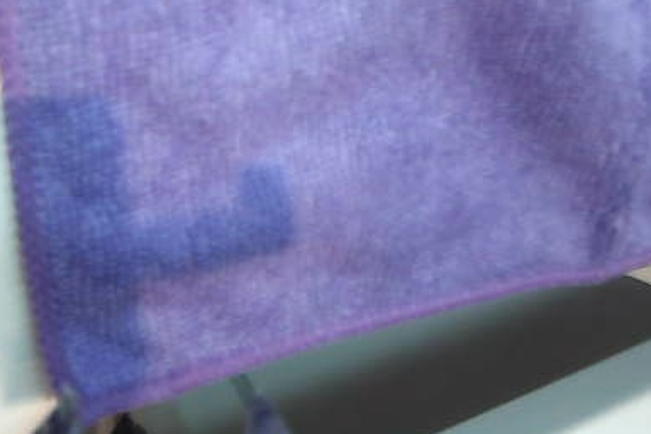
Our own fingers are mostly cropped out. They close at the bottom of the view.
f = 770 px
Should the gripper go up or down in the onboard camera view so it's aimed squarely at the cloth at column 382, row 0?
up

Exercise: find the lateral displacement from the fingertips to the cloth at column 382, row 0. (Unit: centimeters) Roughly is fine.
right: 4

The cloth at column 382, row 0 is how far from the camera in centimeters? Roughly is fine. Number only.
17

